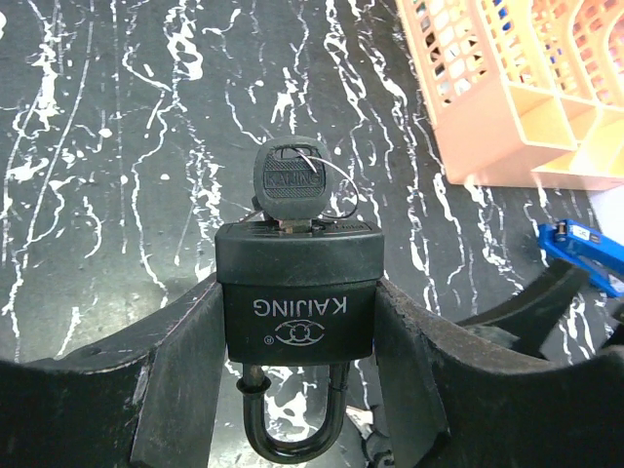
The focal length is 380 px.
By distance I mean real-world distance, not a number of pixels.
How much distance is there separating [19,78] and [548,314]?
0.35m

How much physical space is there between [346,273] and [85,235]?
7.37 inches

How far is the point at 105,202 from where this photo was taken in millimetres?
247

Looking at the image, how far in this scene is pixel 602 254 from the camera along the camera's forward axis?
426 mm

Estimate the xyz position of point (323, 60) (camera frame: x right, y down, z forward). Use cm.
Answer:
(1.8, -17.3, 37.5)

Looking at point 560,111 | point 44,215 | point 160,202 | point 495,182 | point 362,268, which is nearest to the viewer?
point 362,268

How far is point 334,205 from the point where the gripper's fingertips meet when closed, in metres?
0.19

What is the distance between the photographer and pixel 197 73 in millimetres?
307

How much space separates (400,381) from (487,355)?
0.03m

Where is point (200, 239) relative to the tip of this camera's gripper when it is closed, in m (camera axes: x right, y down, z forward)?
(-0.071, -0.017, 0.118)

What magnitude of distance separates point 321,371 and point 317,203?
18.6 centimetres

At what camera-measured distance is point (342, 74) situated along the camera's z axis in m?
0.38

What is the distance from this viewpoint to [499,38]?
424 mm

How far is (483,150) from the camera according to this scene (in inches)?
14.41

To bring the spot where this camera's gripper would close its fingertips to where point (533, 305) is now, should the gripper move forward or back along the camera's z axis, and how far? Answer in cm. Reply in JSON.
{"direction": "forward", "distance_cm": 4.7}

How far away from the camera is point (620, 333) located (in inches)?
7.24

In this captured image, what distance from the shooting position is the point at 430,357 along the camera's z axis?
78mm

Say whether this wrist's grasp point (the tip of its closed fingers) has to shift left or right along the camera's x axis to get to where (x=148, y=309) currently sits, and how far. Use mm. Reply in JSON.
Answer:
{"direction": "left", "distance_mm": 96}

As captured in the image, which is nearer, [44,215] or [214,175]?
[44,215]

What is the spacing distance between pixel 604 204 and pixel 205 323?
2.111 feet

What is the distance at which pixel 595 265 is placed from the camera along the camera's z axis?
460 mm

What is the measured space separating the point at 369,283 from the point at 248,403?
6.6 centimetres

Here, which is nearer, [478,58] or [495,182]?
[478,58]

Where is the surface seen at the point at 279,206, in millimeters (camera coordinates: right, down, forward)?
(-8, -10, 126)

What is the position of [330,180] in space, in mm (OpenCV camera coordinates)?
(8, -19, 129)

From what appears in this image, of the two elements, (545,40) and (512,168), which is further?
(545,40)

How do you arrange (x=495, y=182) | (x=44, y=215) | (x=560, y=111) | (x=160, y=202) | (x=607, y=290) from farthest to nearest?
(x=607, y=290) > (x=495, y=182) > (x=560, y=111) > (x=160, y=202) > (x=44, y=215)
